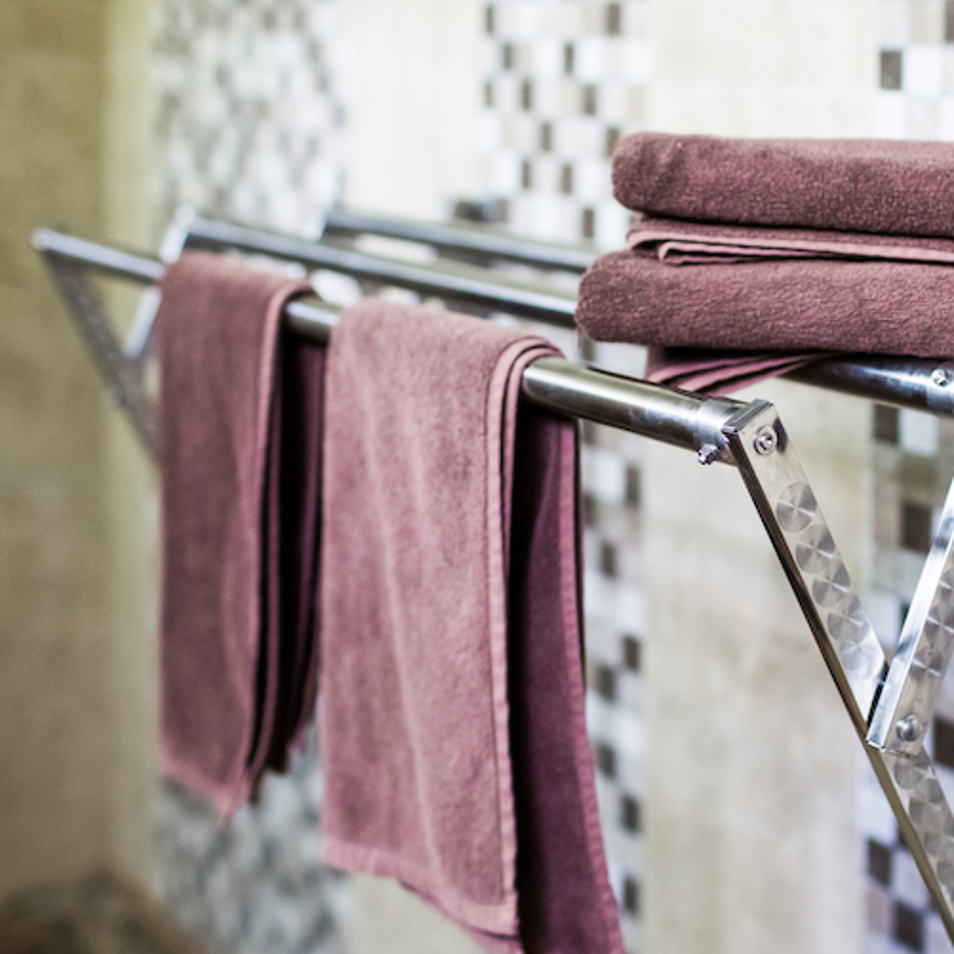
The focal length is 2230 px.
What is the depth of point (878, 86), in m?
1.284
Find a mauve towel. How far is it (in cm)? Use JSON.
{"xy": [937, 315], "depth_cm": 96.1}
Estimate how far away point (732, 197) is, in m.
0.987
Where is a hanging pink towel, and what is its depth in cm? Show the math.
Pixel: (461, 638)
Edges: (410, 307), (507, 953)
Size in pixels = sqrt((507 - 410)^2 + (953 - 307)^2) = 653 px
True size: about 33.8 cm
Distance = focal length * true size / size in pixels = 2230 * 33.8 / 653 = 115.4 cm
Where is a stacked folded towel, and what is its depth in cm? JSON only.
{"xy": [949, 259], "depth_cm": 96.9}
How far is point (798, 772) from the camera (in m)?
1.426
